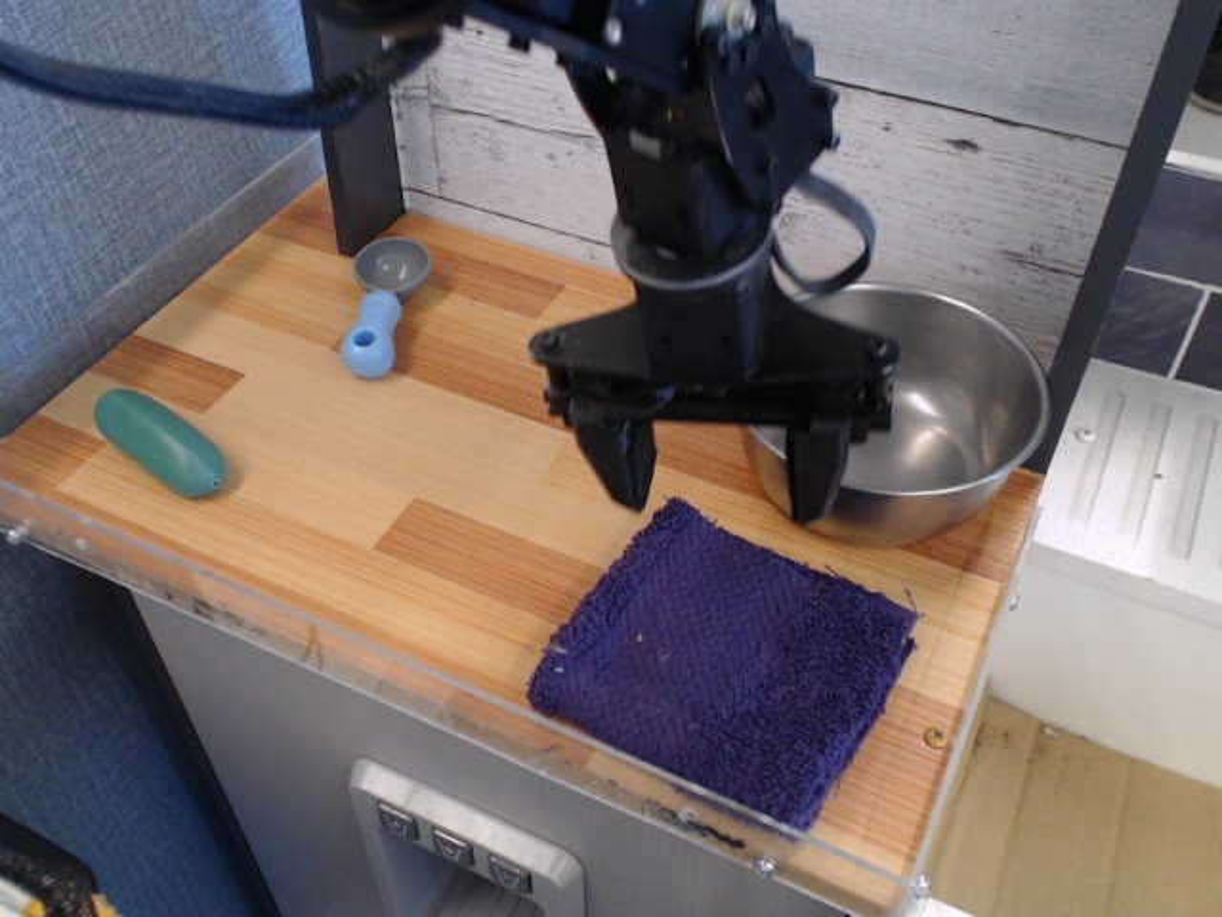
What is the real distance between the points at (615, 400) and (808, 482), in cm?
6.1
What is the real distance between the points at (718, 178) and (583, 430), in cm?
10.1
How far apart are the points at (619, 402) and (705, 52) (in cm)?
13.0
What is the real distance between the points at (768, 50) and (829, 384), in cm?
10.7
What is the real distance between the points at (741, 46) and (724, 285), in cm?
6.2
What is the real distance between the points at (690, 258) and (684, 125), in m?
0.034
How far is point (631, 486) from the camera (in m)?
0.359
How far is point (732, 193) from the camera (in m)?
0.268
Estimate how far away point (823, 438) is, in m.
0.319
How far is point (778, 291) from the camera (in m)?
0.330
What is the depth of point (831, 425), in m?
0.317
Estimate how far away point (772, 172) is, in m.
0.263
